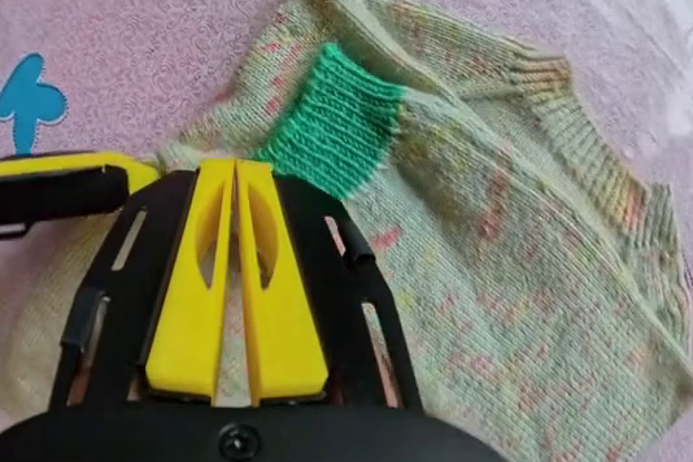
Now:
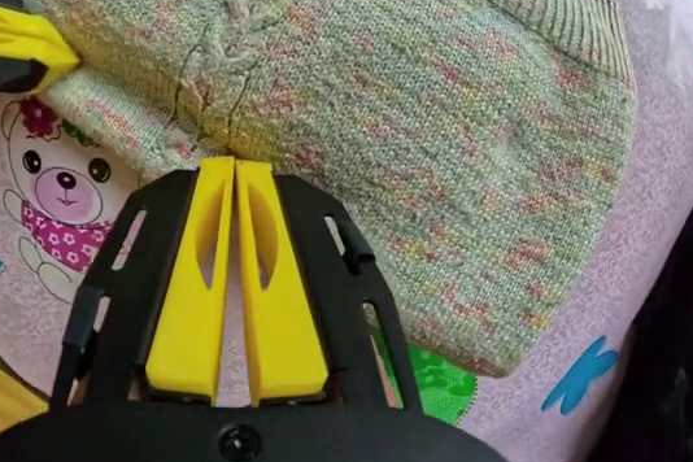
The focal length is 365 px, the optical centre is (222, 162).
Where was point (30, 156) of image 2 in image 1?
hidden
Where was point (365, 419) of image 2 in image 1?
on the gripper
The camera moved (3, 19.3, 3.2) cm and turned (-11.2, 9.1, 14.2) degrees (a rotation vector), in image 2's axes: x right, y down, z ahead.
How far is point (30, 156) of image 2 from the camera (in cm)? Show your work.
Match in image 1: hidden, so can't triangulate
Depth by eye: about 21.6 cm
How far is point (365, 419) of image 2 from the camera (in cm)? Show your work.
Match in image 1: it moves with the camera, so can't triangulate
Depth by eye: about 4.6 cm
